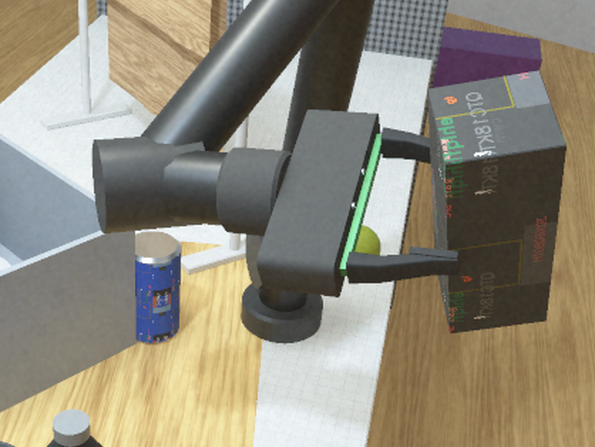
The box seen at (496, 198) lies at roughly 614mm from the camera.
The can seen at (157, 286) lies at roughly 1043mm from the camera.
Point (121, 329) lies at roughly 1055mm from the camera.
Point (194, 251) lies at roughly 1269mm from the camera.
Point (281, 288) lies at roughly 676mm from the camera.
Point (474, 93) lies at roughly 623mm from the camera.
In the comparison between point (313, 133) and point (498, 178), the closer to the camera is point (498, 178).
